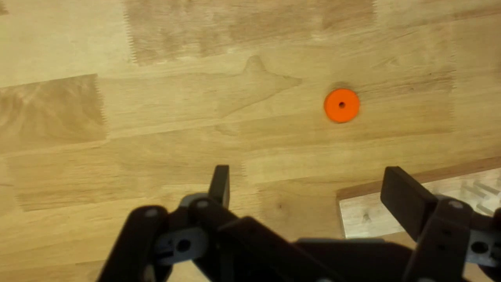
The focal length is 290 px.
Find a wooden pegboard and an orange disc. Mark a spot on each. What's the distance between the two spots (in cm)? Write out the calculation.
Wooden pegboard: pixel (372, 219), depth ≈ 34.7 cm
Orange disc: pixel (333, 111), depth ≈ 32.5 cm
Difference in the image plane ≈ 13.9 cm
Depth difference = 34.7 − 32.5 = 2.2 cm
Distance = √(difference in the image plane² + depth difference²) = √(13.9² + 2.2²) = 14.1 cm
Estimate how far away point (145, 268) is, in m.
0.081
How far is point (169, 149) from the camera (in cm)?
34.7
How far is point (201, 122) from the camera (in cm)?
34.0
